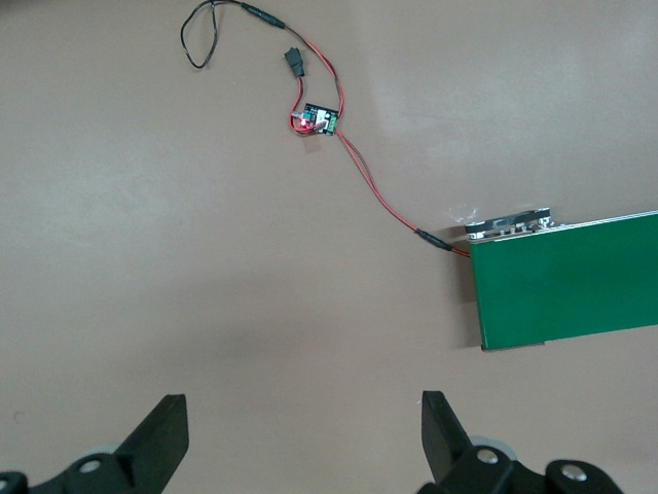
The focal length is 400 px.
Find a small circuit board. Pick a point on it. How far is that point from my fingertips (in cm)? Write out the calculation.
Where the fingertips would meet: at (307, 402), depth ≈ 16.4 cm
Small circuit board: at (314, 115), depth ≈ 56.9 cm
Ahead = object depth - fingertip depth = 56.9 - 16.4 = 40.5 cm
Right of the fingertips ≈ -1.6 cm
Down from the fingertips ≈ -25.6 cm
Total distance = √(ahead² + right² + down²) = √(40.5² + (-1.6)² + (-25.6)²) = 47.9 cm
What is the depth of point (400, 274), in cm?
60.7
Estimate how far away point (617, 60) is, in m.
0.542
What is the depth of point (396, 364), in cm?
62.9
